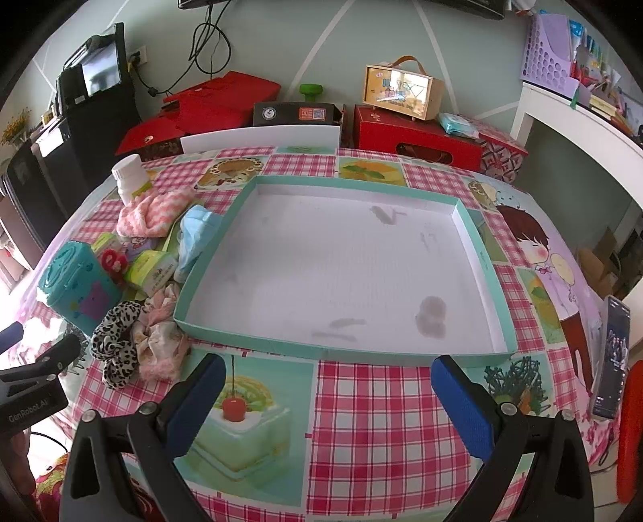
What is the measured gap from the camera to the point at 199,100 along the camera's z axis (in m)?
0.41

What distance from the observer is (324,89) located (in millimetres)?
607

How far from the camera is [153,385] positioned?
164mm

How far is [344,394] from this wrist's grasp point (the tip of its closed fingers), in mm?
64

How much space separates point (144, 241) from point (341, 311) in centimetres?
26.3

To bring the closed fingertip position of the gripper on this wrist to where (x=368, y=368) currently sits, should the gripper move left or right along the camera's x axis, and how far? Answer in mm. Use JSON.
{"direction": "right", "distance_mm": 32}

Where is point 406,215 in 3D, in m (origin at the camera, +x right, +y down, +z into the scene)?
(0.105, -0.089, 0.304)

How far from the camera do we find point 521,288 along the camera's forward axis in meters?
0.24

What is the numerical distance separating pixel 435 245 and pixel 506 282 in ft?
0.34

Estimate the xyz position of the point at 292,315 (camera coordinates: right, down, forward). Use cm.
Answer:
(-2.9, 2.8, 21.0)

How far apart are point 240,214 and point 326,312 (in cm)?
17.0

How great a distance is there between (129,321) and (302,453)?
184 millimetres

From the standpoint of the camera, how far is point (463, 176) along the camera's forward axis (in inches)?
16.11

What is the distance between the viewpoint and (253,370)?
7.16 inches

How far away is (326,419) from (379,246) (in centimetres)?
18.6

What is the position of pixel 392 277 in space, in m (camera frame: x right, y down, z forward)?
(0.066, -0.006, 0.239)

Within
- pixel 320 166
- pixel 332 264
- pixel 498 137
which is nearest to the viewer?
pixel 332 264

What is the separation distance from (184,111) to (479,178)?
0.70 meters

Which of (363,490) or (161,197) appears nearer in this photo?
(363,490)

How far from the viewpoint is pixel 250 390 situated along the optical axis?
171mm

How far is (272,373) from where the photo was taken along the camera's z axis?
0.592ft

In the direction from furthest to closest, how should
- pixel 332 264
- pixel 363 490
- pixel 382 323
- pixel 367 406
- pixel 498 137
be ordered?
pixel 498 137 → pixel 332 264 → pixel 382 323 → pixel 367 406 → pixel 363 490

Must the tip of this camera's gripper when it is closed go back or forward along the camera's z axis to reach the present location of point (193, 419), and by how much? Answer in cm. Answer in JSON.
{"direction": "back", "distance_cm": 6.0}

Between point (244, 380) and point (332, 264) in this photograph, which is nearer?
point (244, 380)

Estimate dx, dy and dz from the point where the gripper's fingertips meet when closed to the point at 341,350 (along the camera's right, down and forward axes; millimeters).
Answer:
(10, 9, 35)

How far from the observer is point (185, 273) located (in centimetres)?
21.2

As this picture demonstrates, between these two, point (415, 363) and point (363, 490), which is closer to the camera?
point (363, 490)
